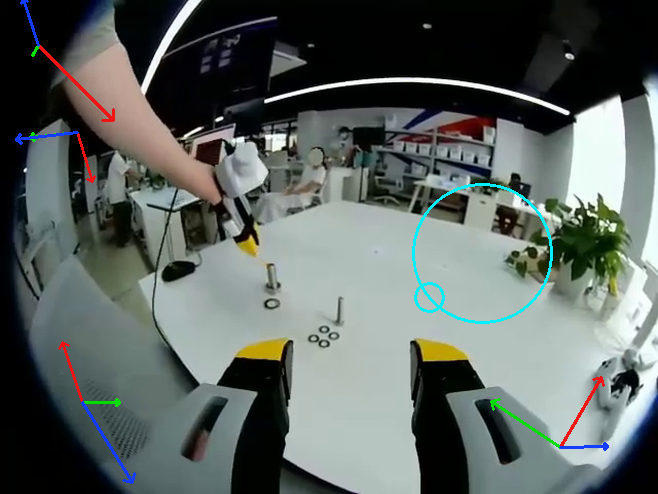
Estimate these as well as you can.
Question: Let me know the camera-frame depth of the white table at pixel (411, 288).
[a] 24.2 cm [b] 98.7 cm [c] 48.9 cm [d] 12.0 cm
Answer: [c]

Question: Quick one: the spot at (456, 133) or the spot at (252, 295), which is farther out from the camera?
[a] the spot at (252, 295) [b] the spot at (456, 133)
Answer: [b]

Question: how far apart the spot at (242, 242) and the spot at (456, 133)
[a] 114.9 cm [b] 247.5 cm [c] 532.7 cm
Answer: [c]

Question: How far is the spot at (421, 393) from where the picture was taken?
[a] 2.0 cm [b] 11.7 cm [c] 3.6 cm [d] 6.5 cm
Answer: [d]

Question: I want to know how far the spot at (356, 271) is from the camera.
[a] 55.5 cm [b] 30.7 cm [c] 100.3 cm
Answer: [a]

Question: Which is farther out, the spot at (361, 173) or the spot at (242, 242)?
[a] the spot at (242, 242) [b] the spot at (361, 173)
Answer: [b]

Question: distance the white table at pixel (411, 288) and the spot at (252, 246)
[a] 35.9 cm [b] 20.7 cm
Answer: [a]

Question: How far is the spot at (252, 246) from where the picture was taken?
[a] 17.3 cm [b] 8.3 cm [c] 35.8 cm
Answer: [c]

